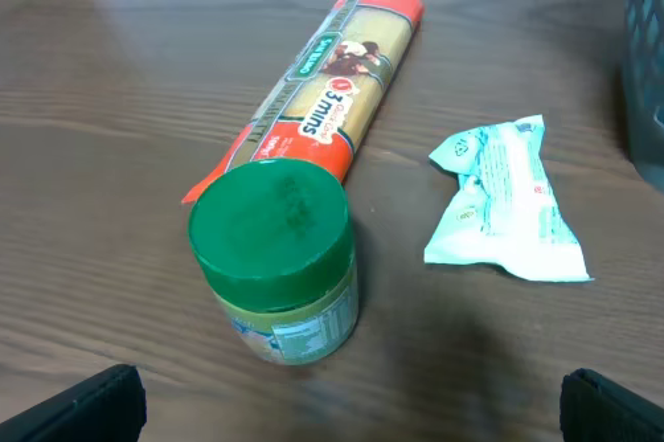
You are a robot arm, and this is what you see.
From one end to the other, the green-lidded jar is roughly 95mm.
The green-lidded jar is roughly 59mm across.
